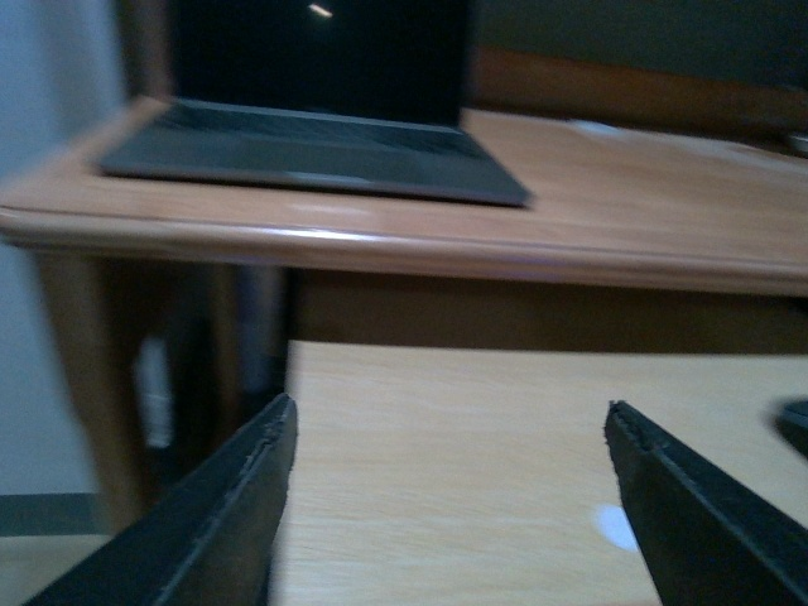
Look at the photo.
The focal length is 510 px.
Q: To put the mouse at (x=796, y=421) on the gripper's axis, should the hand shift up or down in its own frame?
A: Shift down.
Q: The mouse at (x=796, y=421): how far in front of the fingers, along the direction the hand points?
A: Estimated 6.7 in.
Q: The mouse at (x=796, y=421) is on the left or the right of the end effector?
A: It's right for the mouse at (x=796, y=421).
